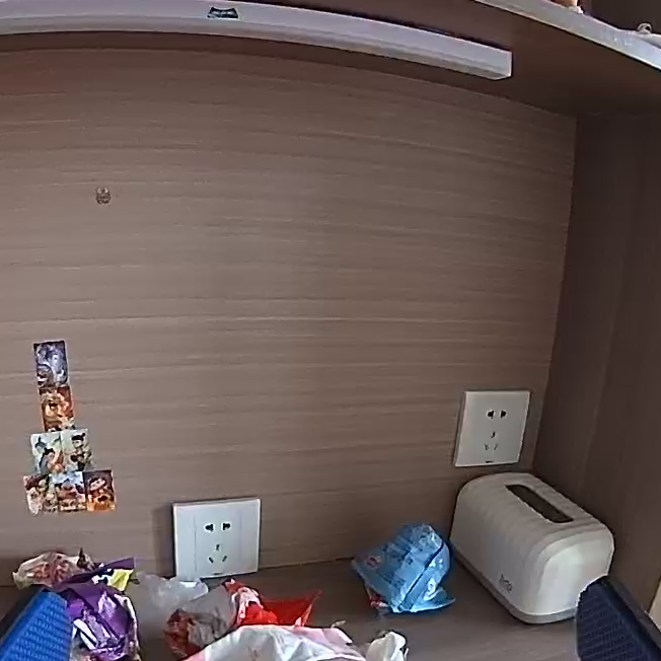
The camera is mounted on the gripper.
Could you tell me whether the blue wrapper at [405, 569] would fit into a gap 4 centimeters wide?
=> no
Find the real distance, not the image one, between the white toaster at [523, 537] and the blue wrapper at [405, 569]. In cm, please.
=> 12 centimeters
